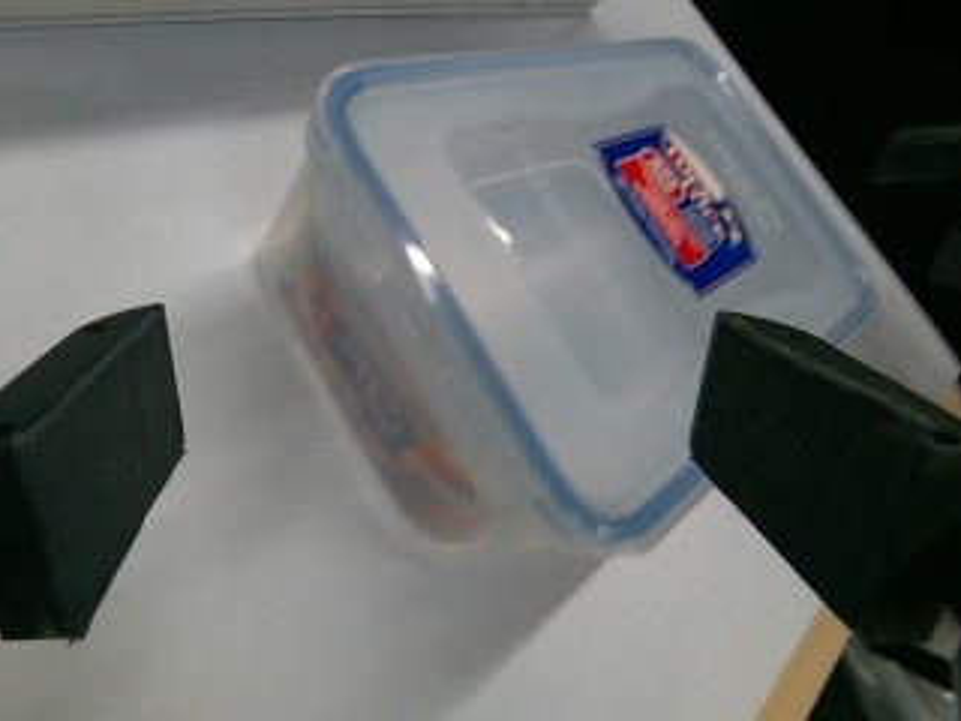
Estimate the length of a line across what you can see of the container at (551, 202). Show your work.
Real size ~ 12.3 cm
Opposite edges: (391, 61), (708, 484)
Size in pixels = sqrt((708 - 391)**2 + (484 - 61)**2) = 529 px
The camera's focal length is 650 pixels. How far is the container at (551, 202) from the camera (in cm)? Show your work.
Distance from the camera = focal length * real size / size in pixels = 650 * 12.3 / 529 = 15.1 cm
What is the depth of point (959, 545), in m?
0.069
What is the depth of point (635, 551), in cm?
13.5
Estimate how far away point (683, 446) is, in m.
0.148
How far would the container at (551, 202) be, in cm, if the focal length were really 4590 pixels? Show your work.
Distance from the camera = focal length * real size / size in pixels = 4590 * 12.3 / 529 = 106.7 cm
